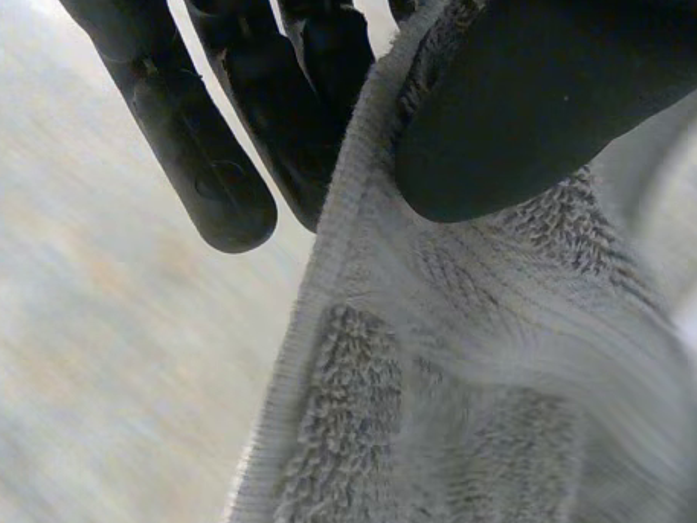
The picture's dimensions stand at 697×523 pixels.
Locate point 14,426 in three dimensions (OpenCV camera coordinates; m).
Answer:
(-0.279, 0.138, 0.528)

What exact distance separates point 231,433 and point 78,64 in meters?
0.38

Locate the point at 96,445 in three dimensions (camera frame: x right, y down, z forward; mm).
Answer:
(-213, 157, 531)

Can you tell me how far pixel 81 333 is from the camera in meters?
0.55

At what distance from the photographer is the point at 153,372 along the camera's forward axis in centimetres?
54.7

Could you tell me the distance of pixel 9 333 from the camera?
0.54 m

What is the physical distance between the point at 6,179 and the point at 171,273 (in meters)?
0.17

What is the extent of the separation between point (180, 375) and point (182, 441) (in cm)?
5.6

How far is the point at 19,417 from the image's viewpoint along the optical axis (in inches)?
20.86

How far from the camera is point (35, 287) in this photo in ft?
1.81

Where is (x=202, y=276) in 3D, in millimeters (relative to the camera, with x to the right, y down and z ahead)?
(-134, 14, 567)

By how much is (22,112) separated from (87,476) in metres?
0.34

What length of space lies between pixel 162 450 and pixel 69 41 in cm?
40.1

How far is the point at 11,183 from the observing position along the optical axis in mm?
567

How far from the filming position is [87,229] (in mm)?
566

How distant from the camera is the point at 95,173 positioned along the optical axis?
57.7cm

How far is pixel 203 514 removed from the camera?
527mm

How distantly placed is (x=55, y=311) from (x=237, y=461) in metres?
0.21
